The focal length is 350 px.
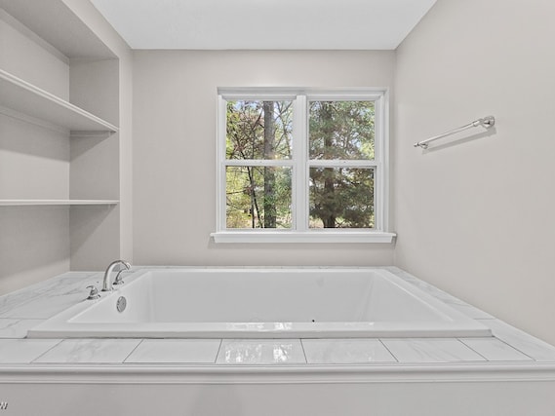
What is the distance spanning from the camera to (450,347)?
1251 mm

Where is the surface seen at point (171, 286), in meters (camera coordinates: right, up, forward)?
(-0.72, -0.53, 2.31)

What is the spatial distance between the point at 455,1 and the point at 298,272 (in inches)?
70.6

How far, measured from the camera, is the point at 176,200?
2.59 m

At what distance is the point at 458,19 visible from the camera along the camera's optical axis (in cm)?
183

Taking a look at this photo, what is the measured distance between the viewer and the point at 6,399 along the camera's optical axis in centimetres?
107

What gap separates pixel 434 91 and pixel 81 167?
93.4 inches

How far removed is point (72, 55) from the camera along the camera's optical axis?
2.32 meters

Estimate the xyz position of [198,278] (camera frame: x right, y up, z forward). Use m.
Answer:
(-0.54, -0.48, 2.32)

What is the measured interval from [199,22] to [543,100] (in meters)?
1.89

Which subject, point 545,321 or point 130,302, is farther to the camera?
point 130,302

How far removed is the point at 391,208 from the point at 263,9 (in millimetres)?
1651

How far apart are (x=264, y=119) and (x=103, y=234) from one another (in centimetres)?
148

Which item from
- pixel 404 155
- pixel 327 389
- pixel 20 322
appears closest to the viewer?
pixel 327 389

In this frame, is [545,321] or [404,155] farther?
[404,155]

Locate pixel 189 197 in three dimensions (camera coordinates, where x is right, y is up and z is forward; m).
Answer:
(-0.67, 0.08, 2.59)

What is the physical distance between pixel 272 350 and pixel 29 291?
1.54 m

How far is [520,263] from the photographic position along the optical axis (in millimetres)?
1402

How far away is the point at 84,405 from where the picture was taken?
1.08 m

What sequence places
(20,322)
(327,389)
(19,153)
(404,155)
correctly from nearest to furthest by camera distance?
(327,389) < (20,322) < (19,153) < (404,155)

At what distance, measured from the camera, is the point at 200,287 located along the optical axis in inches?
91.0

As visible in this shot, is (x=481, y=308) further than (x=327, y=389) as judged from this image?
Yes

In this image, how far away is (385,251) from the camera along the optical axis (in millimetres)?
2670
